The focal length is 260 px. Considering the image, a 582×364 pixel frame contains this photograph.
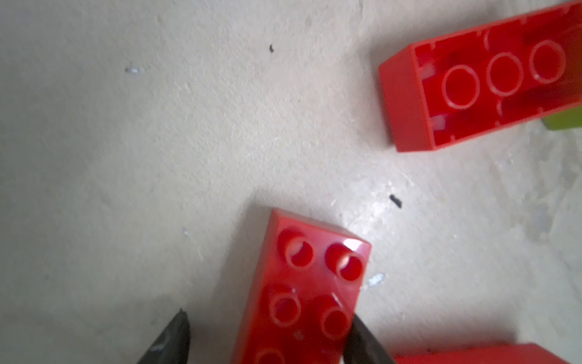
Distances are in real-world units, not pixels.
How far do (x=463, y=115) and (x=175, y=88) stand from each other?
0.103m

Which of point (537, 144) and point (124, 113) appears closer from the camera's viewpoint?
point (124, 113)

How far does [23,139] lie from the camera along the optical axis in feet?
0.265

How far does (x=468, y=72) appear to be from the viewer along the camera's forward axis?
8.9 centimetres

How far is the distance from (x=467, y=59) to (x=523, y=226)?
0.073 m

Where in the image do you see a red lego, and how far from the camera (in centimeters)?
[304,304], 8.3 centimeters

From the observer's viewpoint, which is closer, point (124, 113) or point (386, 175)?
point (124, 113)

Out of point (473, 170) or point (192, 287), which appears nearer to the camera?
point (192, 287)

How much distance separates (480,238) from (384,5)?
0.097 meters

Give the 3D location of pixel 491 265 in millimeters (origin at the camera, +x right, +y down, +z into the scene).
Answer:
(83, 32, 120)

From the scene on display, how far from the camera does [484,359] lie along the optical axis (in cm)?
11.0

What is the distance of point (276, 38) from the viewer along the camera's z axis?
0.097 meters

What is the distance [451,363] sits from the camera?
10.7 centimetres

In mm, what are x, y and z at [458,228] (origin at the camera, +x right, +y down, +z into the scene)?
(68, 18, 116)

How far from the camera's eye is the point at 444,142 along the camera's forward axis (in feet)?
0.290

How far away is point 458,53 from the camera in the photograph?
9.6cm

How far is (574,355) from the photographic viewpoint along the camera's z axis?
5.13 inches

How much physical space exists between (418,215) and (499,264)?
0.042 metres
